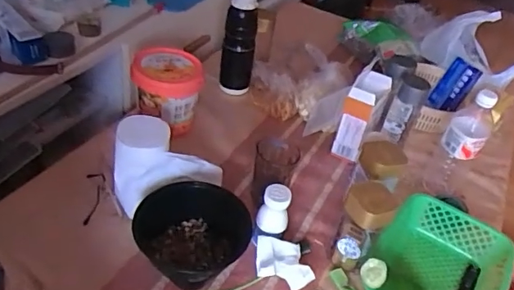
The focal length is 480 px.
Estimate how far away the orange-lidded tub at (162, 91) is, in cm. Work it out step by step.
Endpoints: (173, 47), (173, 136)
Real size ≈ 17.3 cm
Apparent size = 136 − 47 = 89 px
Distance from the camera = focal length × real size / apparent size = 480 × 17.3 / 89 = 93.3 cm
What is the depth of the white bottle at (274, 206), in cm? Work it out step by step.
Endpoints: (278, 183), (269, 234)
Real size ≈ 7.7 cm
Apparent size = √((278 − 269)² + (234 − 183)²) = 52 px
Distance from the camera = focal length × real size / apparent size = 480 × 7.7 / 52 = 71.1 cm
